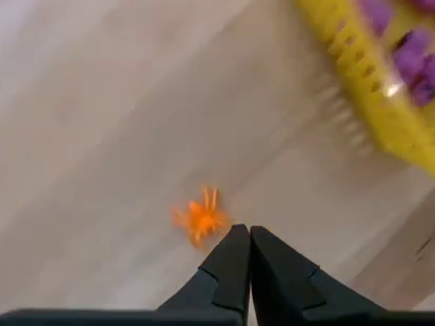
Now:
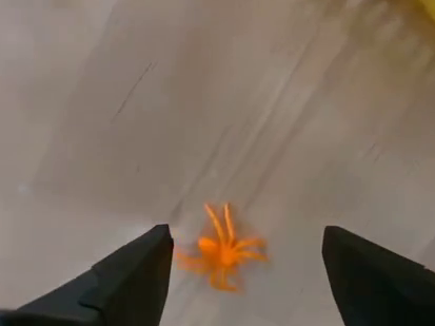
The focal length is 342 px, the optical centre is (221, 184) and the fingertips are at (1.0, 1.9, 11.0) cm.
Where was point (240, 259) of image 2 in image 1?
[214, 226]
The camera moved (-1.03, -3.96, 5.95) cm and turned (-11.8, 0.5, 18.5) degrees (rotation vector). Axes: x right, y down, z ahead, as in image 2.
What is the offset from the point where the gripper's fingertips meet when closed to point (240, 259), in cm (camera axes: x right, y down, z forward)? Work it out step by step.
In image 1: (214, 226)
Lens distortion: small
With the camera's turn undone = (214, 226) rotated by (11.8, -0.5, -18.5) degrees = (213, 157)
Disparity in y = 157 − 259 = -102 px
Pixels from centre = 157 − 184 = -27 px
Depth = (focal length × move down − pixels from centre × move ahead) / disparity = (342 × (-3.96) − (-27) × 5.95) / (-102) = (-1354.32 − (-160.65)) / (-102) = -1193.67 / (-102) = 11.7 cm
Right of the camera = (x − centre x) × depth / focal length = (240 − 221) × 11.7 / 342 = 0.6 cm
Down from the camera = (y − centre y) × depth / focal length = (259 − 184) × 11.7 / 342 = 2.6 cm
From the fingertips = (right, down, depth) − fingertips = (0.6, 2.6, 11.7) − (1.0, 1.9, 11.0) = (-0.4, 0.7, 0.7) cm
If I closed now, would that point be between the fingertips? yes
